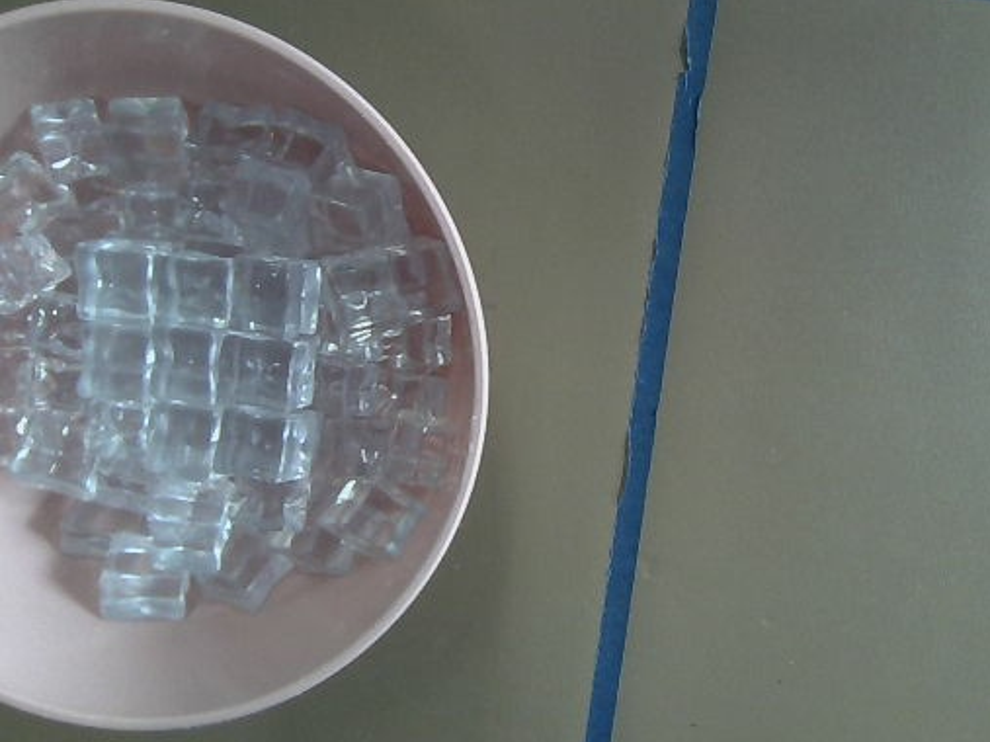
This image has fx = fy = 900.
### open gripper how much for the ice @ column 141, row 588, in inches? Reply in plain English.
A grasp on the ice @ column 141, row 588 requires a jaw opening of about 1 inch.

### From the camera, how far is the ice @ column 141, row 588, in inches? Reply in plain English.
The ice @ column 141, row 588 is at a depth of 12 inches.

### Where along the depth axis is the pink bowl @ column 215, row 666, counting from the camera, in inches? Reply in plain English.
Seen from the camera, the pink bowl @ column 215, row 666 lies at a depth of 11 inches.

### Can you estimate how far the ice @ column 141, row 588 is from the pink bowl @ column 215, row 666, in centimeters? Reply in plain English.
Measured in 3D, the distance from the pink bowl @ column 215, row 666 to the ice @ column 141, row 588 is 4 centimeters.

